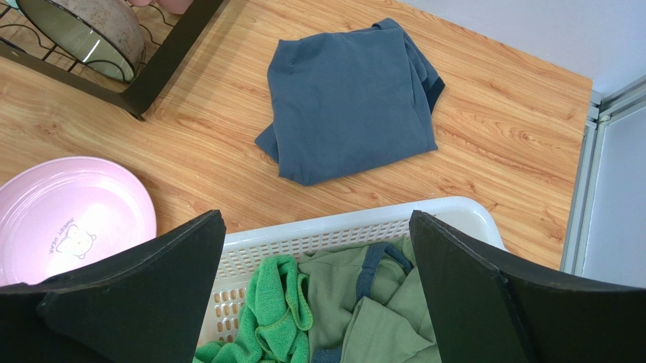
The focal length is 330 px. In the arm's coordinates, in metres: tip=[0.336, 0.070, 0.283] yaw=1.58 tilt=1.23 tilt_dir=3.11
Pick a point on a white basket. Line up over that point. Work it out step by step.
White basket: at (294, 238)
Going straight down, the gripper lands at: (298, 263)
Error right in the image ≈ -0.006 m
Error up in the image ≈ 0.019 m
Image right, in the arm's axes = (cos(yaw), sin(yaw)) = (cos(1.58), sin(1.58)) = (-0.009, 1.000)
Image up, in the arm's axes = (-sin(yaw), cos(yaw)) = (-1.000, -0.009)
Move = error right * image right + error up * image up = -0.006 * (-0.009, 1.000) + 0.019 * (-1.000, -0.009) = (-0.019, -0.006) m
Target = tip + move = (0.336, 0.070) + (-0.019, -0.006) = (0.317, 0.064) m
Distance to move = sqrt((-0.019)^2 + (-0.006)^2) = 0.01992 m
Lined up already (within 0.02 m)? 0.01992 < 0.02, so yes
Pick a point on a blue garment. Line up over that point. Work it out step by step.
Blue garment: at (357, 84)
Going straight down, the gripper lands at: (298, 263)
Error right in the image ≈ 0.076 m
Error up in the image ≈ 0.238 m
Image right, in the arm's axes = (cos(yaw), sin(yaw)) = (cos(1.58), sin(1.58)) = (-0.009, 1.000)
Image up, in the arm's axes = (-sin(yaw), cos(yaw)) = (-1.000, -0.009)
Move = error right * image right + error up * image up = 0.076 * (-0.009, 1.000) + 0.238 * (-1.000, -0.009) = (-0.239, 0.074) m
Target = tip + move = (0.336, 0.070) + (-0.239, 0.074) = (0.097, 0.144) m
Distance to move = sqrt((-0.239)^2 + 0.074^2) = 0.250 m
Lined up already (within 0.02 m)? 0.250 >= 0.02, so no
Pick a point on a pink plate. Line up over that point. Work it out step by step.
Pink plate: at (77, 210)
Going straight down, the gripper lands at: (298, 263)
Error right in the image ≈ -0.265 m
Error up in the image ≈ 0.063 m
Image right, in the arm's axes = (cos(yaw), sin(yaw)) = (cos(1.58), sin(1.58)) = (-0.009, 1.000)
Image up, in the arm's axes = (-sin(yaw), cos(yaw)) = (-1.000, -0.009)
Move = error right * image right + error up * image up = -0.265 * (-0.009, 1.000) + 0.063 * (-1.000, -0.009) = (-0.061, -0.266) m
Target = tip + move = (0.336, 0.070) + (-0.061, -0.266) = (0.275, -0.196) m
Distance to move = sqrt((-0.061)^2 + (-0.266)^2) = 0.273 m
Lined up already (within 0.02 m)? 0.273 >= 0.02, so no
